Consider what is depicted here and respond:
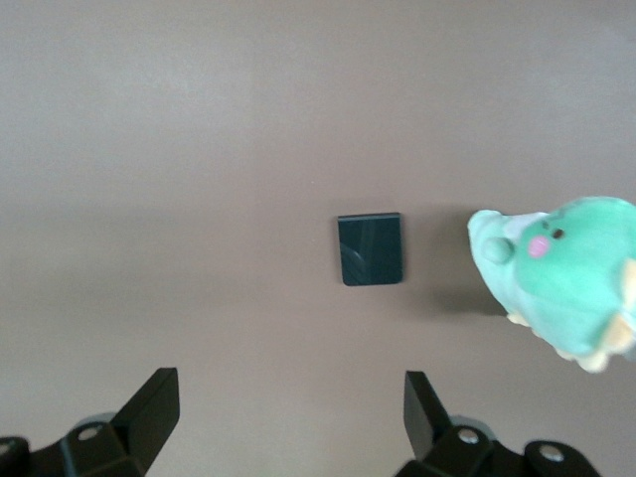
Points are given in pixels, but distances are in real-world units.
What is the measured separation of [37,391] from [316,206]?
1.694 ft

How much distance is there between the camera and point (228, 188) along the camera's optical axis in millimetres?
464

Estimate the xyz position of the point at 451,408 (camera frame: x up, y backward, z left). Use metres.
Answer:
(-0.221, -0.500, -0.172)

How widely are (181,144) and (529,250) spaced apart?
1.263 feet

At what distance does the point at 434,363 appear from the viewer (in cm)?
48.8

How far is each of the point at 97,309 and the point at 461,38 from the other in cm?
56.3

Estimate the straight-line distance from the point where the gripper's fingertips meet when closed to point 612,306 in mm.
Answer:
232

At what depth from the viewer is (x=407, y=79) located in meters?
0.410

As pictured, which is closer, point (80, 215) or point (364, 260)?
point (364, 260)

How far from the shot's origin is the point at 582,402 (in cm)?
47.7

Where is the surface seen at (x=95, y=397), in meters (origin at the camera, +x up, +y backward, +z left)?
(-0.233, -0.566, 0.334)

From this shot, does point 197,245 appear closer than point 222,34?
No

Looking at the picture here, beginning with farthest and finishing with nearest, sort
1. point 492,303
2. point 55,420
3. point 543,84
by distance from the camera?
point 55,420
point 492,303
point 543,84

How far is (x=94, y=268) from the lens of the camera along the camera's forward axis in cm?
51.3

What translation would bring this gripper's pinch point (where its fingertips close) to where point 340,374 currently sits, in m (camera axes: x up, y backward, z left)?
(-0.118, -0.344, -0.037)

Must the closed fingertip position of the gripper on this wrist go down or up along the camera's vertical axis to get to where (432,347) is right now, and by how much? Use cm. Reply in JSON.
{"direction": "down", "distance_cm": 7.5}

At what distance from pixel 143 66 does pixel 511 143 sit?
0.422 meters

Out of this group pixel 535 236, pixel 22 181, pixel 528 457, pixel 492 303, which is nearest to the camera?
pixel 528 457

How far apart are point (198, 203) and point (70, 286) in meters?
0.229

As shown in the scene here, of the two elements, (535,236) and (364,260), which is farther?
(364,260)

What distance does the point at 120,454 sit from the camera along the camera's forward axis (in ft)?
0.340

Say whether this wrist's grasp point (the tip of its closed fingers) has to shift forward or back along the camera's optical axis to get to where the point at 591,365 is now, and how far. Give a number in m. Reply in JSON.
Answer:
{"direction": "forward", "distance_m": 0.124}

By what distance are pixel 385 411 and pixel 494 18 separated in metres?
0.482

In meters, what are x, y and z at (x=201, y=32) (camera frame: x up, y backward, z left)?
(0.231, -0.423, 0.132)

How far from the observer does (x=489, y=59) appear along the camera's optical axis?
39.6 cm

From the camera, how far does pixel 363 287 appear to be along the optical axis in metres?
0.475

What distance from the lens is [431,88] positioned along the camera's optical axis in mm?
410
